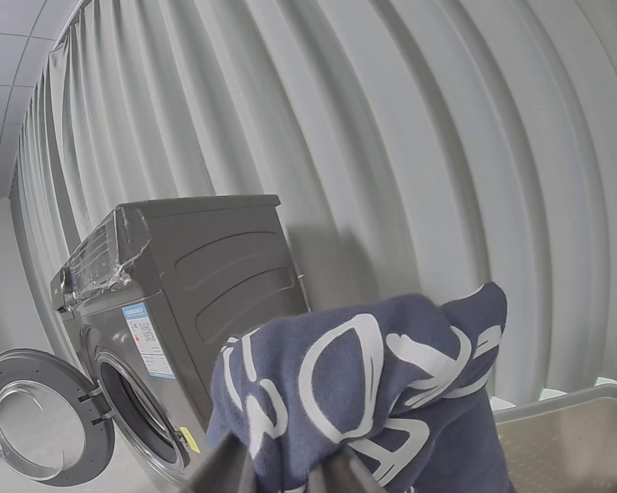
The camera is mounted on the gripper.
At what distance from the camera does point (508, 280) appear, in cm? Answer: 61.2
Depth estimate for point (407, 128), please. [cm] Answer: 63.5
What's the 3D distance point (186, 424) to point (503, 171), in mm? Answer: 838
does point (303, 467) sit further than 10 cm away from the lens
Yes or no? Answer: No.
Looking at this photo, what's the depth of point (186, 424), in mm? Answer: 295
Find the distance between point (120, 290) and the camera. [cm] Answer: 28.9
